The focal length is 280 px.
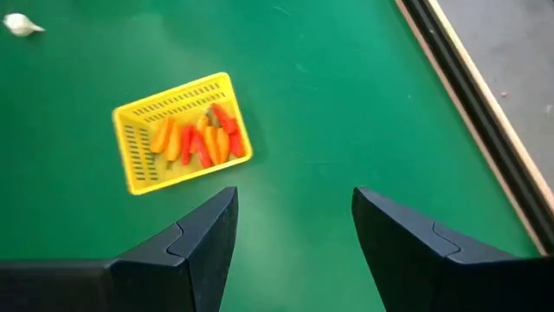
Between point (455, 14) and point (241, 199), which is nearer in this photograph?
point (241, 199)

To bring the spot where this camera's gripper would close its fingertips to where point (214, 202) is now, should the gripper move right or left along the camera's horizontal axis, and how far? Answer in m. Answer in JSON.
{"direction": "left", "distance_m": 0.030}

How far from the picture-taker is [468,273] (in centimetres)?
5.4

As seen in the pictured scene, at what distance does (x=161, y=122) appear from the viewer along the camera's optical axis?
1.278ft

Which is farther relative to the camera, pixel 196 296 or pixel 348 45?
pixel 348 45

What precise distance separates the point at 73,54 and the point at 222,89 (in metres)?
0.261

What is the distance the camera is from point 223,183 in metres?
0.382

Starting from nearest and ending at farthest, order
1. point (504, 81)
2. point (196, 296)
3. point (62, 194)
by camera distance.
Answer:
point (196, 296), point (62, 194), point (504, 81)

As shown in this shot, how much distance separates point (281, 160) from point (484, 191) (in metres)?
0.262

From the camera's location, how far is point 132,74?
41.6 centimetres

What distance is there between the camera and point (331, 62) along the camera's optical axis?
39.5 cm

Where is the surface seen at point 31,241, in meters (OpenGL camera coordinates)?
(-0.343, -0.120, -0.393)

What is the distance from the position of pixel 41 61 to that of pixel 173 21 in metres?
0.217

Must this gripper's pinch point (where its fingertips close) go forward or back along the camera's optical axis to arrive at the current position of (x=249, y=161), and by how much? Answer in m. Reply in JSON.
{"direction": "forward", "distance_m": 0.275}

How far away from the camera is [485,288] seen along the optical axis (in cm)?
5.0

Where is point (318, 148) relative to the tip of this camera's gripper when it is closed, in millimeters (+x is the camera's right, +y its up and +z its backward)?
(47, 29, -271)

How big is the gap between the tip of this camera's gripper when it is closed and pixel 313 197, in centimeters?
26.8

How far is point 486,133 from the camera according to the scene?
1.169ft

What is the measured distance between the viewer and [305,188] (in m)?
0.374

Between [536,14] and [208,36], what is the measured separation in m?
1.419

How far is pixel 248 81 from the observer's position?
1.314ft

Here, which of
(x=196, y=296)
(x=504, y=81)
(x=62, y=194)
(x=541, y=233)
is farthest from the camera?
(x=504, y=81)

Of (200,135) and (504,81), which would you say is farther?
(504,81)

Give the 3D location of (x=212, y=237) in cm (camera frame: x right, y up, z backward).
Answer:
(-1.6, -2.1, -7.3)

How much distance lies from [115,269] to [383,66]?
415 millimetres

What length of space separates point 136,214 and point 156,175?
62 millimetres

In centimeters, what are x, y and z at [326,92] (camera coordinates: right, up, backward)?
(7.1, 8.8, -38.9)
